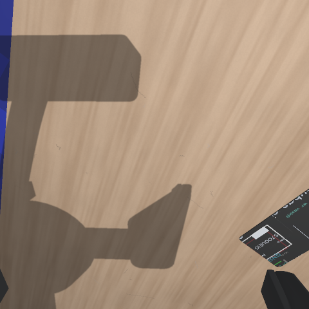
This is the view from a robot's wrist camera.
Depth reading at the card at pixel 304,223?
19.7 cm from the camera.
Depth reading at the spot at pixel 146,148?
17.7 cm from the camera.
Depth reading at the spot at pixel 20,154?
18.6 cm from the camera.
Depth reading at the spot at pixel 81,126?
17.2 cm from the camera.
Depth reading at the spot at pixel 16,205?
20.9 cm from the camera.
